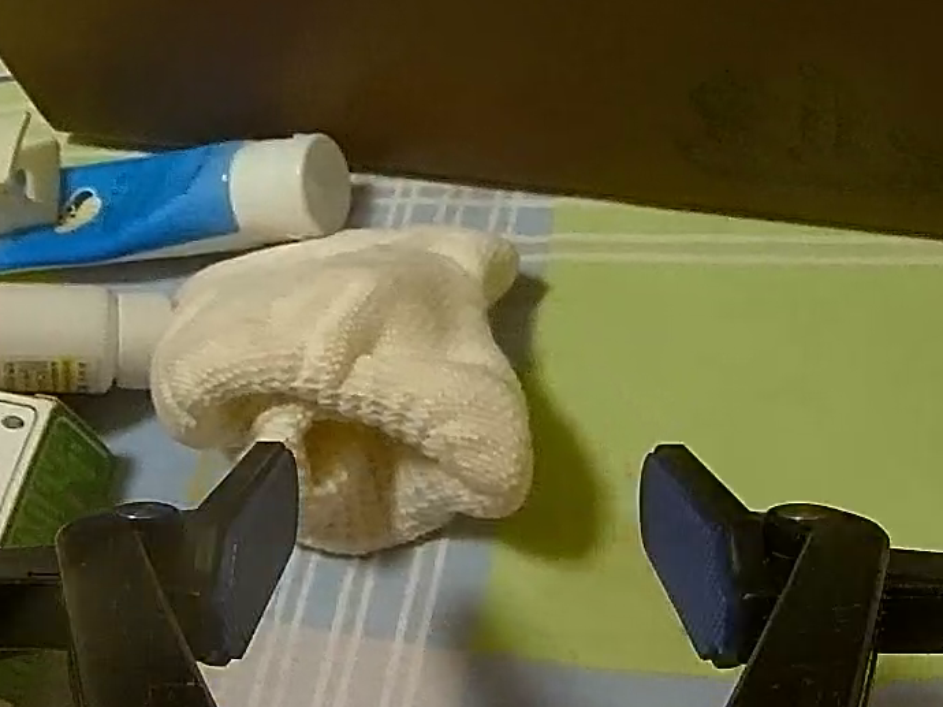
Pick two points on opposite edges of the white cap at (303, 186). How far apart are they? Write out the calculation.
True span ≈ 3.2 cm
Endpoints: (230, 196), (349, 180)
Apparent span = sqrt((349 - 230)^2 + (196 - 180)^2) = 120 px
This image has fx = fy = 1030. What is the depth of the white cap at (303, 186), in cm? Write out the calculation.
Distance from the camera = focal length * true span / apparent span = 1030 * 3.2 / 120 = 27.5 cm
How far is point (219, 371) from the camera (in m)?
0.191
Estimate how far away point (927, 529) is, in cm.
18.9
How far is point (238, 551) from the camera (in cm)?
10.5
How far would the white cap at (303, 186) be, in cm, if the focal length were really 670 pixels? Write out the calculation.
Distance from the camera = focal length * true span / apparent span = 670 * 3.2 / 120 = 17.9 cm
